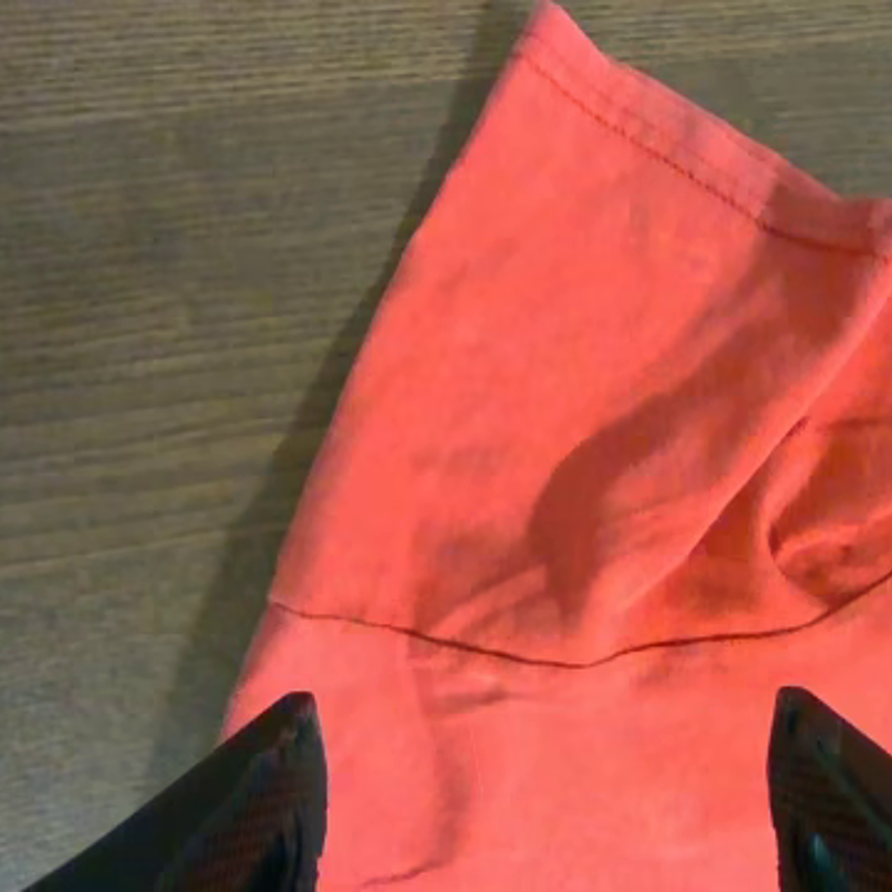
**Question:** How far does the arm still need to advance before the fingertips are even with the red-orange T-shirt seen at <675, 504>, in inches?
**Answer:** 4.6 inches.

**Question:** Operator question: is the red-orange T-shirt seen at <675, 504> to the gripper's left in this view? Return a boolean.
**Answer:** False

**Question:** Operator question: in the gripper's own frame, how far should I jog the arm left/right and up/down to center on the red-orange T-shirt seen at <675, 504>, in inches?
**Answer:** Right: 1.3 inches, then down: 1.5 inches.

